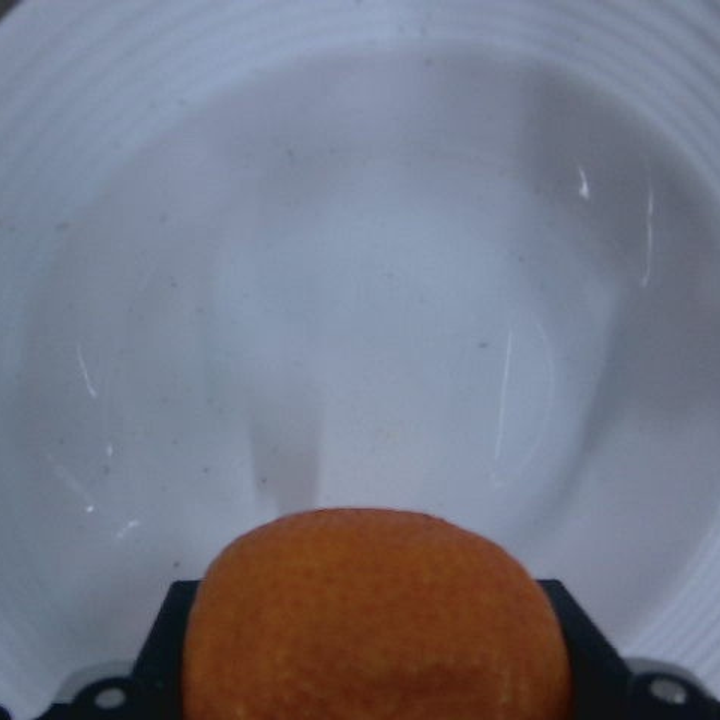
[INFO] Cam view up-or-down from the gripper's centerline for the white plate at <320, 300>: Up.
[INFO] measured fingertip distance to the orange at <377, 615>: 5.8 cm.
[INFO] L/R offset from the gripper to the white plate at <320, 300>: Left: 1.0 cm.
